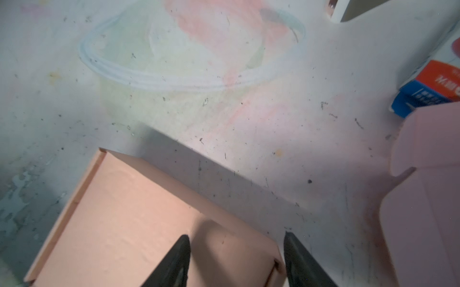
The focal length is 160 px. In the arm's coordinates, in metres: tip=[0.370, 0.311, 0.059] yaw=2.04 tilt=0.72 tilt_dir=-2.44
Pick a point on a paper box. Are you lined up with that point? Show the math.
Paper box: pixel (420, 207)
Going straight down, the gripper lands at: (232, 241)
Error right in the picture ≈ 0.129 m
Error up in the picture ≈ 0.016 m
Picture right, in the arm's axes = (cos(yaw), sin(yaw)) = (cos(2.04), sin(2.04)) = (-0.452, 0.892)
Picture up, in the arm's axes = (-sin(yaw), cos(yaw)) = (-0.892, -0.452)
Move = error right × picture right + error up × picture up = 0.129 × (-0.452, 0.892) + 0.016 × (-0.892, -0.452) = (-0.073, 0.108) m
Target = tip + move = (0.370, 0.311) + (-0.073, 0.108) = (0.297, 0.419) m
Length of the move = √((-0.073)² + 0.108²) = 0.130 m
Lined up (within 0.02 m)? 0.130 ≥ 0.02, so no
